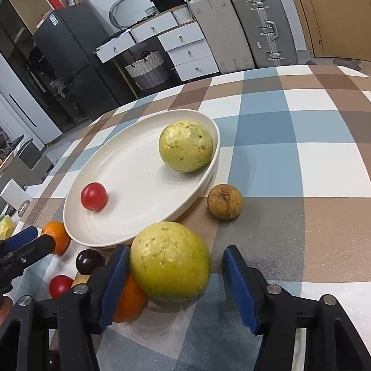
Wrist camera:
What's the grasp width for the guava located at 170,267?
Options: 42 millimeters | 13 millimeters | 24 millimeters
42 millimeters
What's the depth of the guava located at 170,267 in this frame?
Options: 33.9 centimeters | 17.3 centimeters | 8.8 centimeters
8.8 centimeters
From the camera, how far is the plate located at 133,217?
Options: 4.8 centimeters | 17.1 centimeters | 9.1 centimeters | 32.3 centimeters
17.1 centimeters
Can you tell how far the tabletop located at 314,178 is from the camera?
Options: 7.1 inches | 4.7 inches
4.7 inches
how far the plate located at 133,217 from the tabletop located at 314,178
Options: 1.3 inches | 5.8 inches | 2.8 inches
5.8 inches
